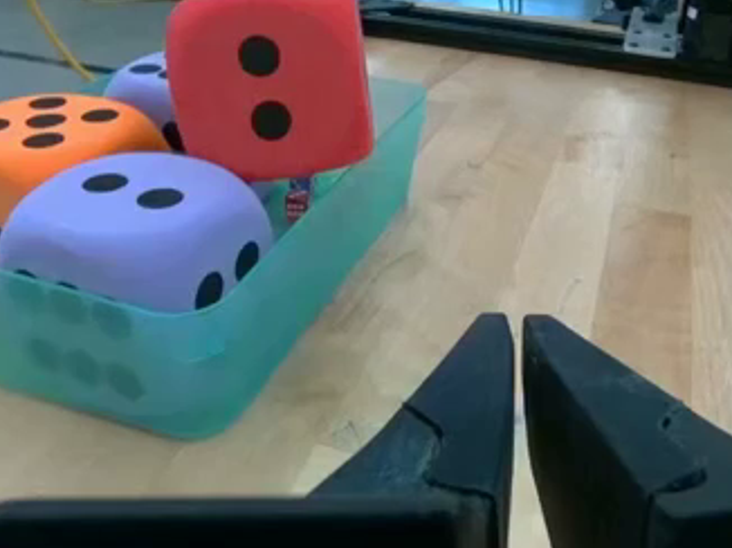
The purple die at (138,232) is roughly 8.6 cm across.
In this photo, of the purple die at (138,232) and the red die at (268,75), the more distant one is the red die.
